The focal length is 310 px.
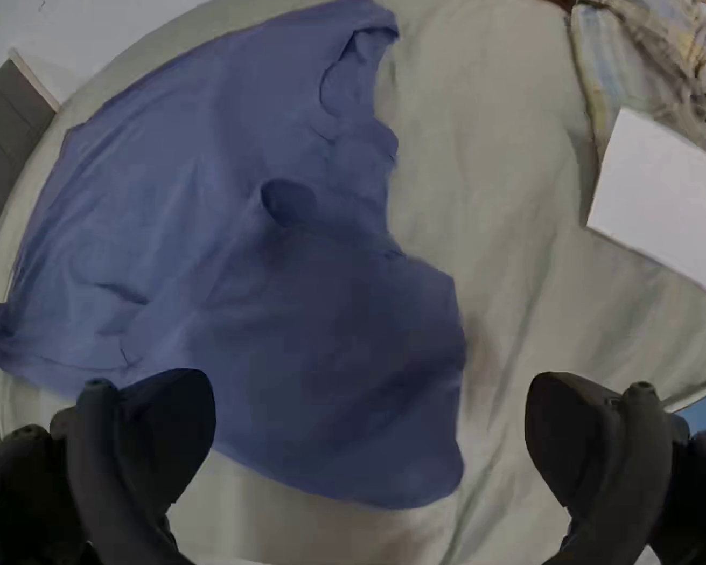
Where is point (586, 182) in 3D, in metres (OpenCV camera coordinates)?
(0.150, -0.059, 0.151)

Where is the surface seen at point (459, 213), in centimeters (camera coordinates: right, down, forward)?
(6.2, -3.9, 16.7)

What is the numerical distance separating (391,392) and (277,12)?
1.761ft

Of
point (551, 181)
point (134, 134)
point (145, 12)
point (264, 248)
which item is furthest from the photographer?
point (145, 12)

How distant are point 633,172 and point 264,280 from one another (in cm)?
24.4

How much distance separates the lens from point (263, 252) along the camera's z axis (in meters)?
0.204

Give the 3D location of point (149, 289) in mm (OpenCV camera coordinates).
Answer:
(-159, 11, 208)

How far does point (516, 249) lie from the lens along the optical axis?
0.496 feet

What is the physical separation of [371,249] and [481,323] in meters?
0.084

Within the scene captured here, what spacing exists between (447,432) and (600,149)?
0.209 metres

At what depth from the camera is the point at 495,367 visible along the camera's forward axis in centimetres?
13.6

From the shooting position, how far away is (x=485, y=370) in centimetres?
13.7

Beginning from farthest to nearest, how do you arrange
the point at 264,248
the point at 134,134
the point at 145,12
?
the point at 145,12
the point at 134,134
the point at 264,248

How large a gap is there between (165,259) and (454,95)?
0.261 meters

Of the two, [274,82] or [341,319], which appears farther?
[274,82]

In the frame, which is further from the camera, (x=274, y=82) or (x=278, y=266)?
(x=274, y=82)

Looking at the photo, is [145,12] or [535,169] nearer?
[535,169]

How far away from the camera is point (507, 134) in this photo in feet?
0.577

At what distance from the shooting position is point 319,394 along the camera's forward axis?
17.5 cm

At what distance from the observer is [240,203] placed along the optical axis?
211mm

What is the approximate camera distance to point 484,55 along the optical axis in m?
0.208

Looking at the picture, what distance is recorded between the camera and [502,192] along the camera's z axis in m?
0.164

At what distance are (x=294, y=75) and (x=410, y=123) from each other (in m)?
0.121
